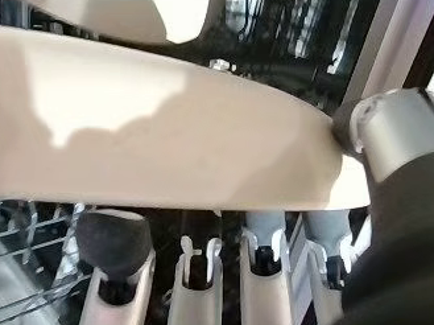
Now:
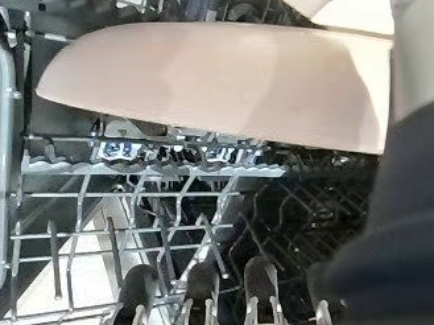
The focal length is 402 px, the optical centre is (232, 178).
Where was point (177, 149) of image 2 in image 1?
hidden
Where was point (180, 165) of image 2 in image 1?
hidden
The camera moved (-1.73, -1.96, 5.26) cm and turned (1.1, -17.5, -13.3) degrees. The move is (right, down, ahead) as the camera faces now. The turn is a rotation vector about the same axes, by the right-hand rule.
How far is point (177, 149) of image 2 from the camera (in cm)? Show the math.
Match in image 1: hidden, so can't triangulate
Depth ~ 23.0 cm
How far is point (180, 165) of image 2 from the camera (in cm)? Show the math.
Match in image 1: hidden, so can't triangulate
Depth ~ 23.2 cm
